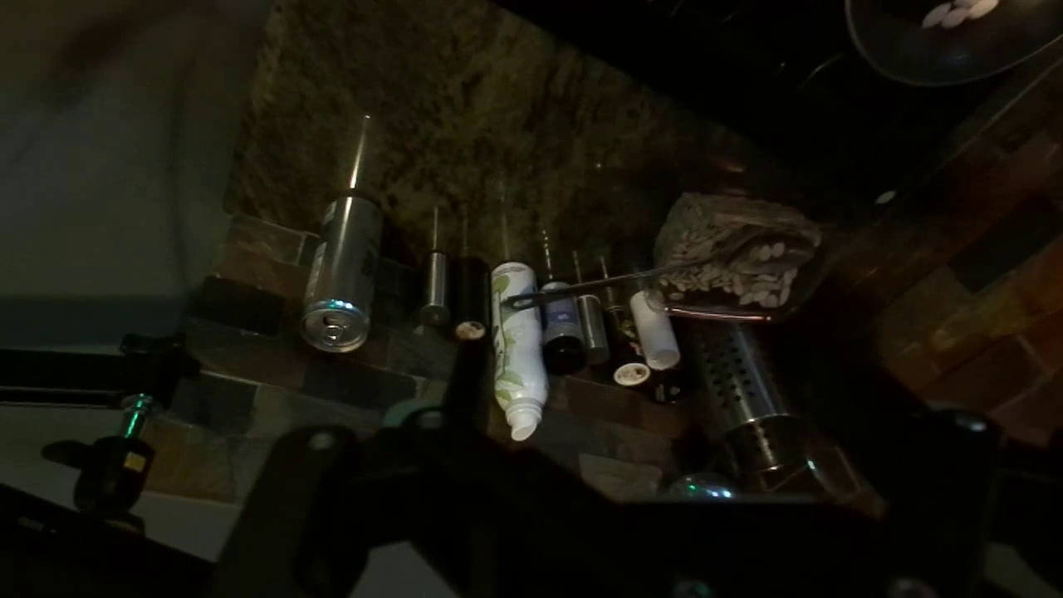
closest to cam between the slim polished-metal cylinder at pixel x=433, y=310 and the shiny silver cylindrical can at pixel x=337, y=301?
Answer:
shiny silver cylindrical can
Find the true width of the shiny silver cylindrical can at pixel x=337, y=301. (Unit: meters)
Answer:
0.054
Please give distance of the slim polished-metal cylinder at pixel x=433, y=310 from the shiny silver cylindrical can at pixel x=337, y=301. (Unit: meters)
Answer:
0.126
